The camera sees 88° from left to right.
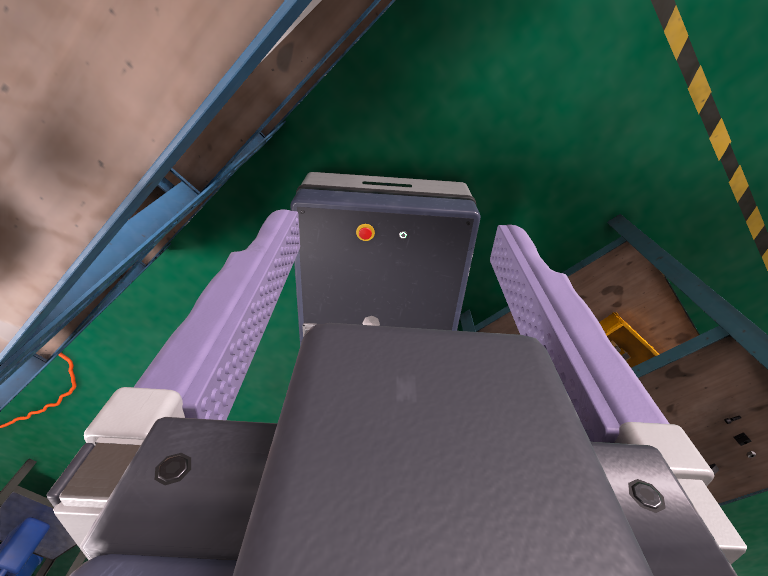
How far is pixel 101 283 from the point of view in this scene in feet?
1.366

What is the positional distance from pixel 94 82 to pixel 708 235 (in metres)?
1.628

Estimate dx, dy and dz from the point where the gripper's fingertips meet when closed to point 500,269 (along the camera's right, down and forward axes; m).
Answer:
(0.040, 0.015, -0.013)

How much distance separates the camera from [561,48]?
1024mm

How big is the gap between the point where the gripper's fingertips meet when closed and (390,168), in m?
1.087

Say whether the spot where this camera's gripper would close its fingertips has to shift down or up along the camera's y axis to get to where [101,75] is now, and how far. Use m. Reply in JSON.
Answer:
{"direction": "up", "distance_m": 0.084}

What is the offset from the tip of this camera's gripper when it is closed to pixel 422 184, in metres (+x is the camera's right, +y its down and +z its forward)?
(0.105, -0.274, 0.975)

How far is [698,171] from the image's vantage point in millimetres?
1187

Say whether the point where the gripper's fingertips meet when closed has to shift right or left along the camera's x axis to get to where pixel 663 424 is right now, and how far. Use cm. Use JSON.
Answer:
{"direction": "right", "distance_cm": 5.0}

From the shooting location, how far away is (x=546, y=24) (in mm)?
996

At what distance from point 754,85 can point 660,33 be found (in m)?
0.313

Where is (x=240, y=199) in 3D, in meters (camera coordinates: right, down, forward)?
(-0.454, -0.280, 1.263)

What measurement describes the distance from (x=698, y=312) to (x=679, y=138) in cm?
68.7

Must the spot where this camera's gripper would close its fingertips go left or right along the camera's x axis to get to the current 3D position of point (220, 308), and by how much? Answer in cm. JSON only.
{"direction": "left", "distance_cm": 4.8}

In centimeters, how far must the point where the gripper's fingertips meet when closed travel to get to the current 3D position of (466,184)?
112.3

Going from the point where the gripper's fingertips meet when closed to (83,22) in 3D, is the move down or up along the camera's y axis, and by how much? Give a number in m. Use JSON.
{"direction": "up", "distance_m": 0.102}

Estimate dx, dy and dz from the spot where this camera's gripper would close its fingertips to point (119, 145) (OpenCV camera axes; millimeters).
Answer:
(-149, -56, 50)

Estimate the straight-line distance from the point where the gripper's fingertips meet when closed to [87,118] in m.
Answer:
0.180

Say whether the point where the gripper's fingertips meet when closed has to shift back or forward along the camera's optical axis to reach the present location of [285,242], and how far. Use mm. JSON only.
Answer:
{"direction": "back", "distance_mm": 24}

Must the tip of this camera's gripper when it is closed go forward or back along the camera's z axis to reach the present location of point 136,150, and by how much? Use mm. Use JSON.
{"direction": "forward", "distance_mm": 51}
